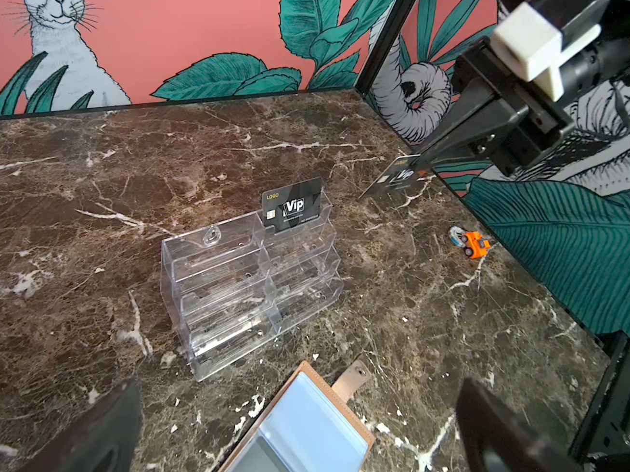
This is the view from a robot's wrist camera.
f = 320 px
fingertips to the black Vip credit card at (396, 178): 0.235 m
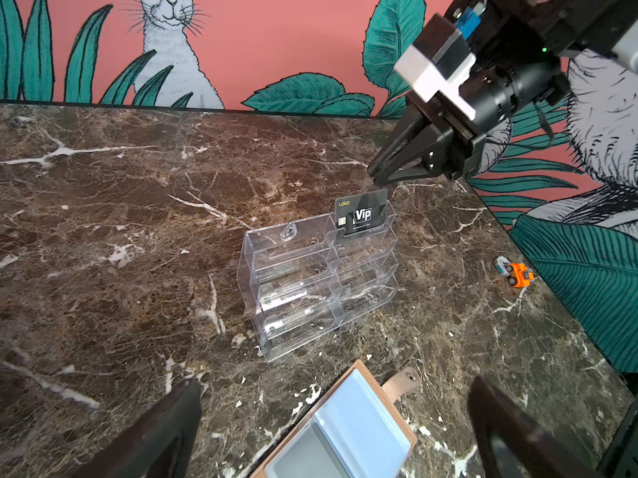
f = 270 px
fingertips to the card holder at (342, 440): 0.238 m
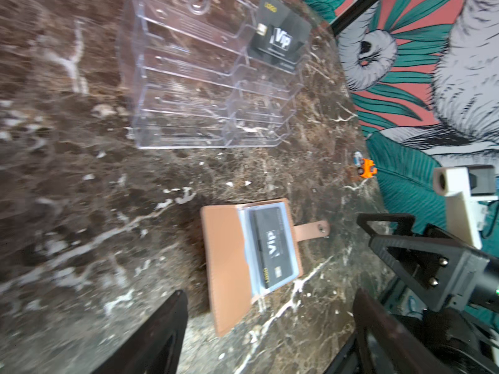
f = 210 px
fingertips to the black credit card at (271, 246): 0.174 m
